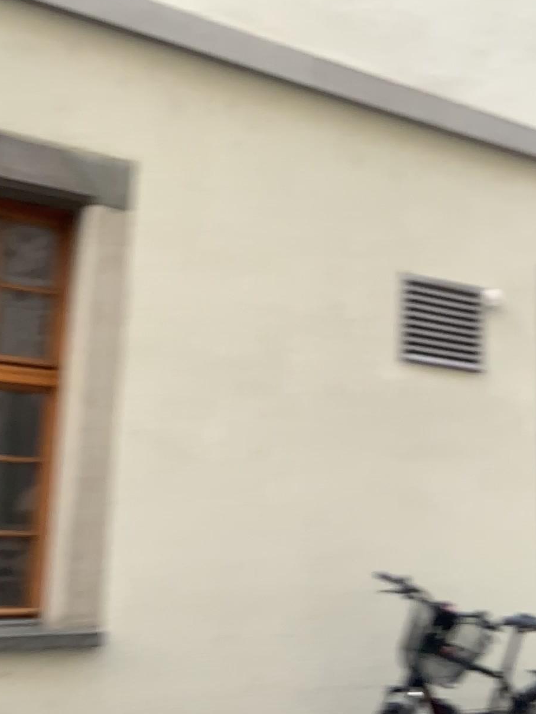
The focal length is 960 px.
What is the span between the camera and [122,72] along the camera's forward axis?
14.6ft

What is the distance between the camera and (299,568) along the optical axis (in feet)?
15.2

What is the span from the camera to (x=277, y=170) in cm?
486

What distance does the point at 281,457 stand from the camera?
466 centimetres

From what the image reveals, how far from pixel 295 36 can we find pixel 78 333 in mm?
1930

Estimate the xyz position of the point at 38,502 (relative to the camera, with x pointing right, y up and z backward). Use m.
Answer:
(-1.00, -0.63, -4.18)

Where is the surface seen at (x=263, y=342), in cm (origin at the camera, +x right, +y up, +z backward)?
(-2, 7, -469)

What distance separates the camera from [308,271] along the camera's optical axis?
486 cm

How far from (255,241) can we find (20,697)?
2.32m

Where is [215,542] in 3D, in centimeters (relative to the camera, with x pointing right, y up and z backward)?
(-24, -86, -444)

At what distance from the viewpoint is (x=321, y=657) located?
4.64 meters

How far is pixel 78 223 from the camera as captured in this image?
4347 mm

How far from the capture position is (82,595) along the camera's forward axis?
4.07 metres

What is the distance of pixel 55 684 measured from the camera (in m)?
3.97

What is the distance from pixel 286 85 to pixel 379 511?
2240mm
